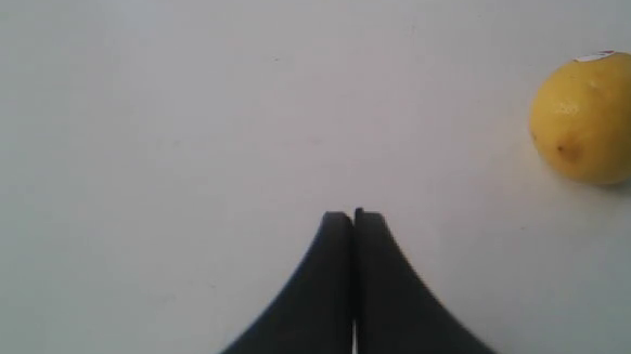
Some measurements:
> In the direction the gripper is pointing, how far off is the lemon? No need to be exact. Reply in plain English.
Only counting the approach direction, the lemon is forward of the fingertip plane by 10 cm.
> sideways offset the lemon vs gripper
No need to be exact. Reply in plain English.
Centering the tool tip on the lemon calls for a sideways translation of 10 cm to the right.
